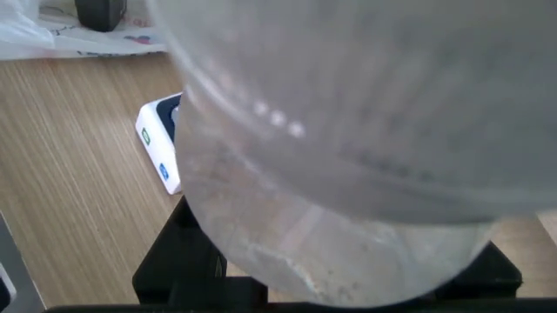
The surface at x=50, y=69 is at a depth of 30.5 cm.
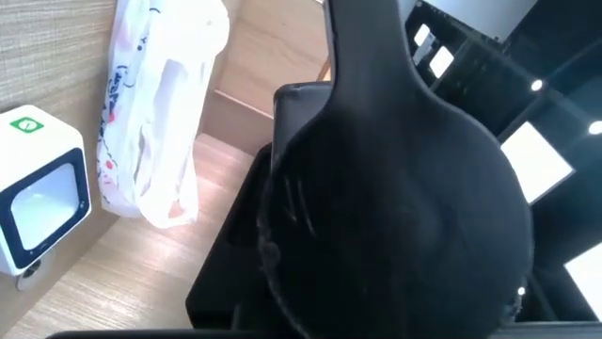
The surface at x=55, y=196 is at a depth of 27.9 cm.
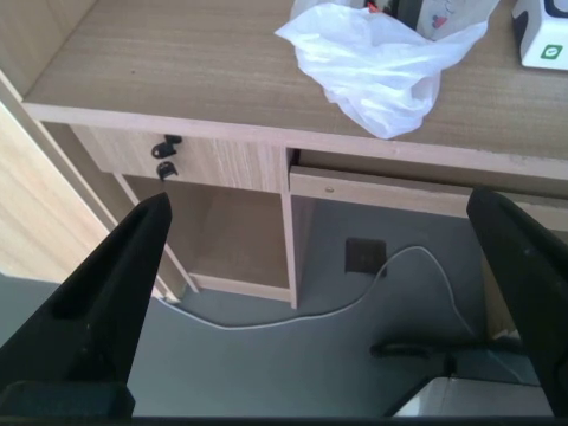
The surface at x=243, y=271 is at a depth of 94.2 cm.
